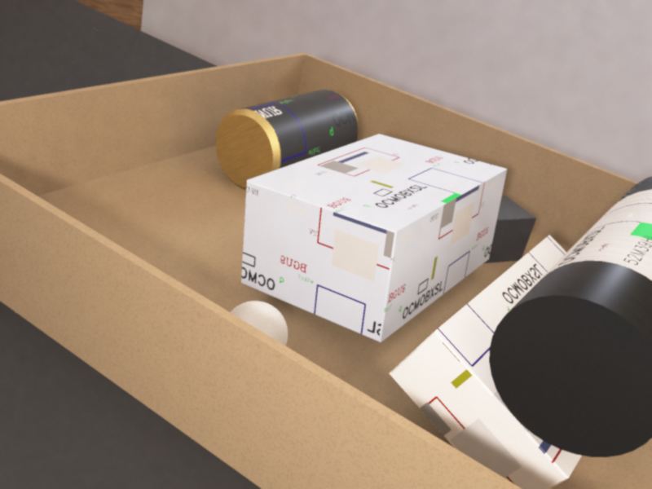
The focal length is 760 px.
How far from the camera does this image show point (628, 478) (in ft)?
1.317

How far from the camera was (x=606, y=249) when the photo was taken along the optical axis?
35.0 centimetres

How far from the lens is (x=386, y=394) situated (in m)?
0.423

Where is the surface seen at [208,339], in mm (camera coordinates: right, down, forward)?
(-52, 42, 339)

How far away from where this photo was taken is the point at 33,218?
0.388 metres

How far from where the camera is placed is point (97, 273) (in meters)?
0.372

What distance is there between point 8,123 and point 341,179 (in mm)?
219

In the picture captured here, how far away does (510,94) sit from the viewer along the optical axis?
990 millimetres

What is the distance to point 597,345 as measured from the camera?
310 millimetres

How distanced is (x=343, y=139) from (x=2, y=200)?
0.322 meters

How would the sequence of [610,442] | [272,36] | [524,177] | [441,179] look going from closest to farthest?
1. [610,442]
2. [441,179]
3. [524,177]
4. [272,36]

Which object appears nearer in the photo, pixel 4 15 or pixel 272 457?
pixel 272 457

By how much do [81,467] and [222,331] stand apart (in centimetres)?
8.8

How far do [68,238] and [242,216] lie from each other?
209 mm

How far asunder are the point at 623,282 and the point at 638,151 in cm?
65.1

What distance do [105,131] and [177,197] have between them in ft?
0.234

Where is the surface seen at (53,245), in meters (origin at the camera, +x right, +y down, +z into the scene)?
(-0.138, 0.001, 0.386)

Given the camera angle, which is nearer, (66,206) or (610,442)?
(610,442)

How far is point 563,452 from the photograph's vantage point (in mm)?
349

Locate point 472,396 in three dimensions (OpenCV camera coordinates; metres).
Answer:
(0.068, 0.071, 0.355)

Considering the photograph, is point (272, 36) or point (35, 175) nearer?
point (35, 175)

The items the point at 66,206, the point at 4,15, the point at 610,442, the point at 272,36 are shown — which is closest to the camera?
the point at 610,442

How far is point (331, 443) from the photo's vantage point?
315 mm
